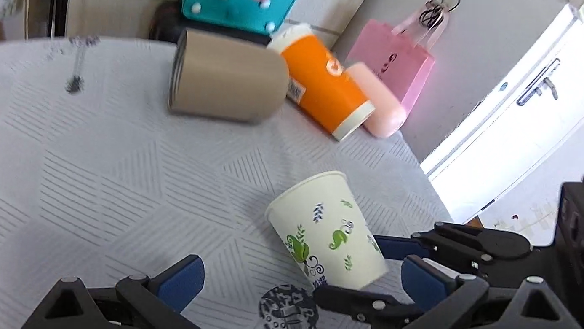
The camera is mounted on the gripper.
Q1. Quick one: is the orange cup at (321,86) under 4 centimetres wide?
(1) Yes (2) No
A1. 2

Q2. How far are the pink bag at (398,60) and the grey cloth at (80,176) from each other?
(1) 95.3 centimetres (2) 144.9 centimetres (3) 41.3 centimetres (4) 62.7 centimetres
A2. 1

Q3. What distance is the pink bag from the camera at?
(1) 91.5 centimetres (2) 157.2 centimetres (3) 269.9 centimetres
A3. 1

